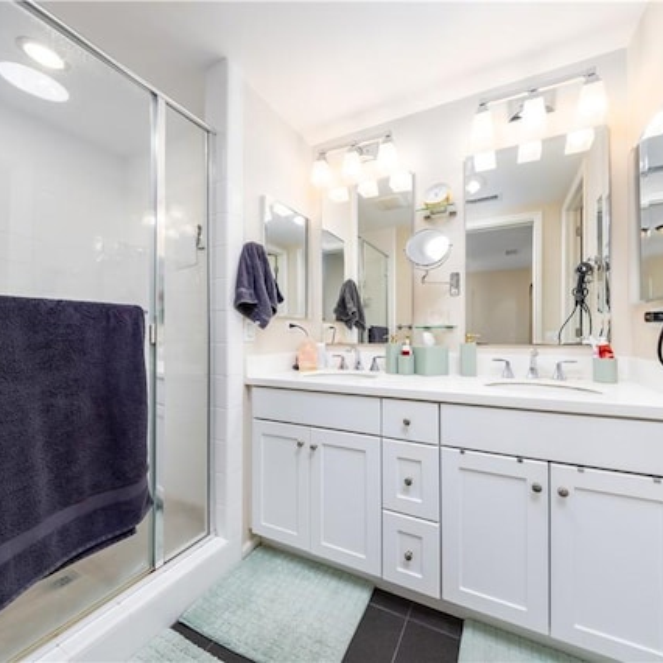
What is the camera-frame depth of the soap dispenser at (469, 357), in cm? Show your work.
Edge pixels: (468, 333), (468, 376)
Actual size across the line of sight ≈ 20.1 cm
Apparent size = 376 - 333 = 43 px
Focal length ≈ 320 px
Distance from the camera = focal length · actual size / apparent size = 320 · 20.1 / 43 = 149.6 cm
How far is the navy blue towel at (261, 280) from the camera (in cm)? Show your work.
Edge pixels: (242, 246), (270, 322)
Actual size across the line of sight ≈ 36.5 cm
Apparent size = √((270 - 242)² + (322 - 246)²) = 81 px
Distance from the camera = focal length · actual size / apparent size = 320 · 36.5 / 81 = 144.2 cm
